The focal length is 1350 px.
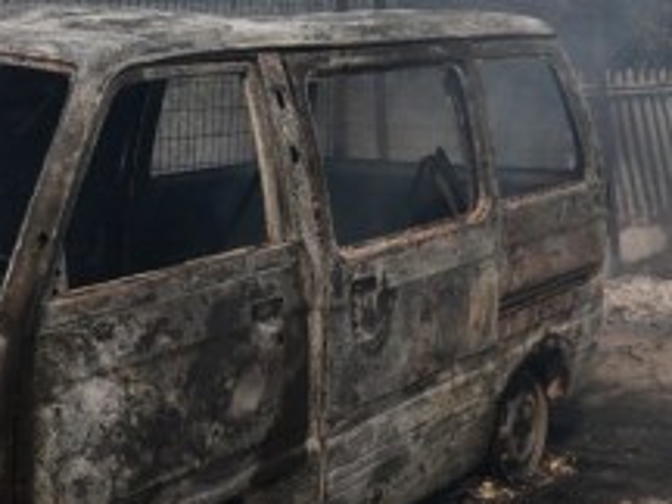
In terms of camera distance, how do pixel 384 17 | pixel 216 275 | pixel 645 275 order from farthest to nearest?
1. pixel 645 275
2. pixel 384 17
3. pixel 216 275

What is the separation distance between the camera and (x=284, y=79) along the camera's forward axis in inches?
165

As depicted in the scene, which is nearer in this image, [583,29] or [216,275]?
[216,275]

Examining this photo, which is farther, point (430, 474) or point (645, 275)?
point (645, 275)

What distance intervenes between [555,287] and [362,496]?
4.81 feet

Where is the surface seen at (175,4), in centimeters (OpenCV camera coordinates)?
(-86, -133, 723)

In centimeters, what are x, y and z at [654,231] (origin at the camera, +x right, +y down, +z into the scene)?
(258, -16, 1086)

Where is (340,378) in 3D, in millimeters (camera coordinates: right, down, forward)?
(16, 392, 4278)

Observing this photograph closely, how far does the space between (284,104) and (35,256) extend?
1.11m

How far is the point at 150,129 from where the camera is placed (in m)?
4.46

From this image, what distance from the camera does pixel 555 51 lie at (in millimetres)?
5745

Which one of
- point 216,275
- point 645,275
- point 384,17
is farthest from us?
point 645,275

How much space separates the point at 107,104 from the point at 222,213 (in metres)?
1.31

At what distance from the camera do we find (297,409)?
4111 mm

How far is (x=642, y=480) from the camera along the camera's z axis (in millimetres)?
5872

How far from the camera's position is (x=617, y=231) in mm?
10375

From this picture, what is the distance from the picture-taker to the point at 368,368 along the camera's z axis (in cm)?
440

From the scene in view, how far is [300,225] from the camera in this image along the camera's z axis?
4104 millimetres

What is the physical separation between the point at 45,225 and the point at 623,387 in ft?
15.6

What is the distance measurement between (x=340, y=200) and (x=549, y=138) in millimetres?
1454

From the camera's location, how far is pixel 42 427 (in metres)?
3.30

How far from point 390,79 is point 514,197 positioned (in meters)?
2.43
